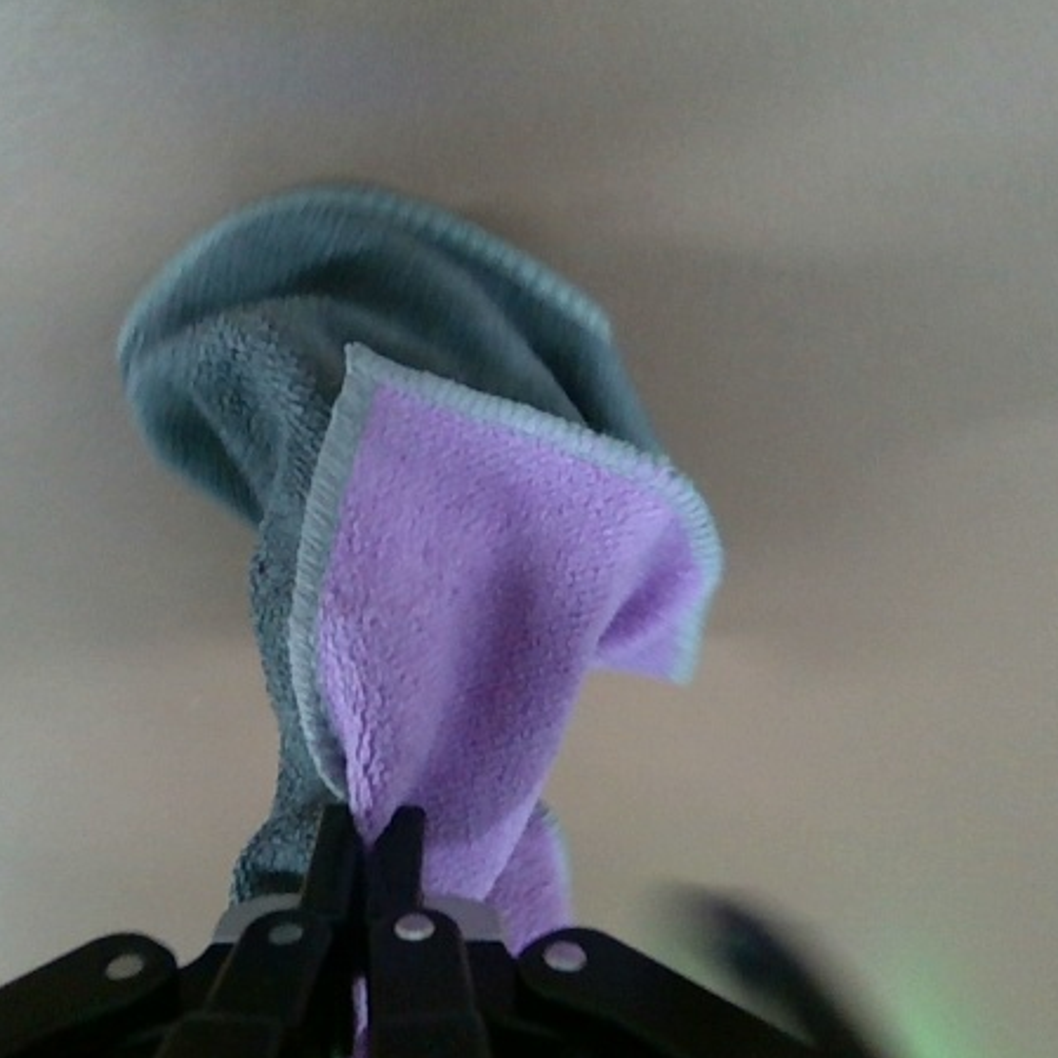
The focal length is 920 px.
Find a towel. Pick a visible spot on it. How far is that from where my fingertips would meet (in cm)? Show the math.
Where the fingertips would meet: at (374, 849), depth: about 16.4 cm
Towel: at (364, 371), depth: about 16.4 cm
Forward = object depth - fingertip depth = 16.4 - 16.4 = 0.0 cm
Right of the fingertips: about -0.2 cm
Down from the fingertips: about -8.6 cm
Total distance = sqrt(forward^2 + right^2 + down^2) = sqrt(0.0^2 + (-0.2)^2 + (-8.6)^2) = 8.6 cm
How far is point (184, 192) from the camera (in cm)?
21.5
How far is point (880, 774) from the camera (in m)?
0.311
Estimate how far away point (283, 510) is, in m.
0.178
